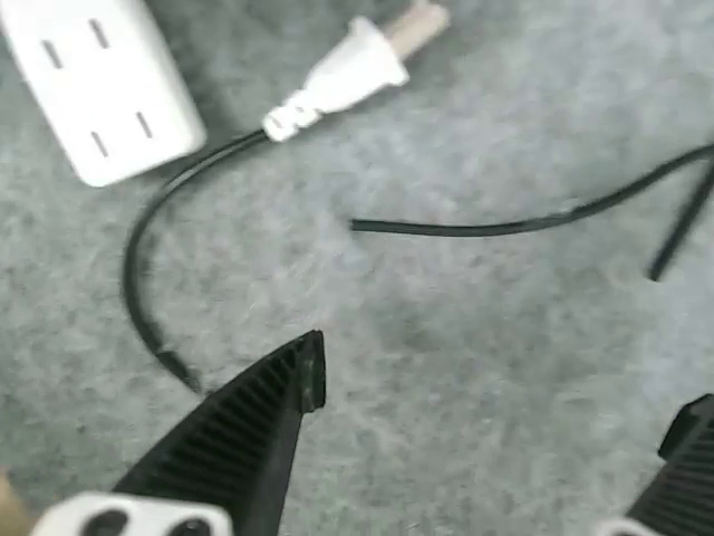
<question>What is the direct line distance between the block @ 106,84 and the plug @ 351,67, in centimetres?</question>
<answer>Roughly 6.3 cm.</answer>
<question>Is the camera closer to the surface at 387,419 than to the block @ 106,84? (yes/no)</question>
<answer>no</answer>
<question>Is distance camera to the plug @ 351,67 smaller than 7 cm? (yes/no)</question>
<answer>no</answer>
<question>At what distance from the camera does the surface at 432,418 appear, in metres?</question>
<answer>Roughly 0.192 m.</answer>
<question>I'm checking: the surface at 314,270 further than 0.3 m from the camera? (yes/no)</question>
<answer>no</answer>
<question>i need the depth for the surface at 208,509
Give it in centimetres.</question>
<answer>That's 7.4 cm.</answer>
